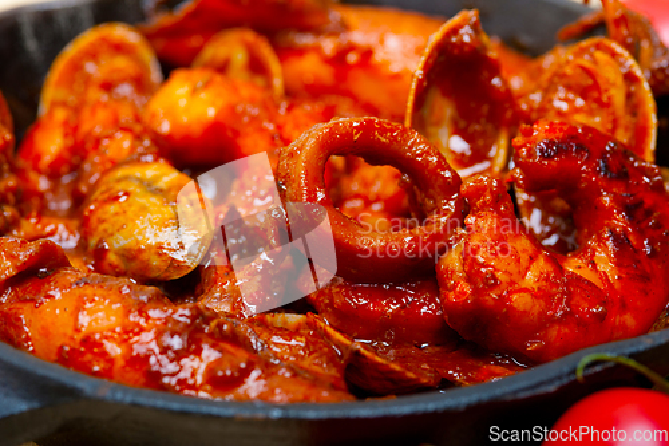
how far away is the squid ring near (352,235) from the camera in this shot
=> Roughly 0.164 meters
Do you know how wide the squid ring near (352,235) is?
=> Roughly 0.039 meters
